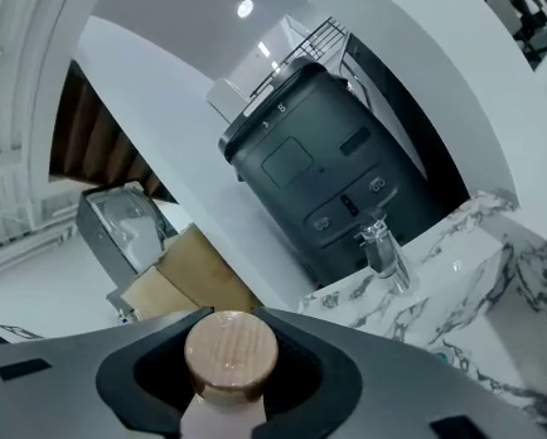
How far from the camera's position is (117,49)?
0.892 metres

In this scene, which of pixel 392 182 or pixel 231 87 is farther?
pixel 231 87

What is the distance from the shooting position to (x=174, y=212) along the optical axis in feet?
8.353

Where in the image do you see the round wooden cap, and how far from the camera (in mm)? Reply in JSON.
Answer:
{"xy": [230, 353], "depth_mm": 77}

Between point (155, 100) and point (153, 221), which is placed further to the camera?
point (153, 221)

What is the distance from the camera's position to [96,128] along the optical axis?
1.252 m

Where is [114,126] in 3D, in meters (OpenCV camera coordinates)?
(-1.537, -0.925, 1.362)

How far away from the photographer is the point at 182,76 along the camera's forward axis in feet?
5.124

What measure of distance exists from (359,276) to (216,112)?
178.1 cm

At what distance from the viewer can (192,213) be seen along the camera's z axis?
0.741m

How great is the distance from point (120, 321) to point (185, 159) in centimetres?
96.1

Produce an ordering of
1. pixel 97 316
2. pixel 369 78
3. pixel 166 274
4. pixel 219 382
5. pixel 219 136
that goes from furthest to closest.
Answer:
pixel 97 316
pixel 219 136
pixel 369 78
pixel 166 274
pixel 219 382

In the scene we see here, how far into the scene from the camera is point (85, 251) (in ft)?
6.993

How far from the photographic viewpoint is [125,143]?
1.515 meters

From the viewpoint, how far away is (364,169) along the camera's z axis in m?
0.622

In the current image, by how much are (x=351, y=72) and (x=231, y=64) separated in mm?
5078

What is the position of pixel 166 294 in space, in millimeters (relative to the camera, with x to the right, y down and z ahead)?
(-390, 288, 622)

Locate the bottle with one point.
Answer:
(214,437)

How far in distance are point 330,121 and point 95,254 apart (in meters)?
1.971
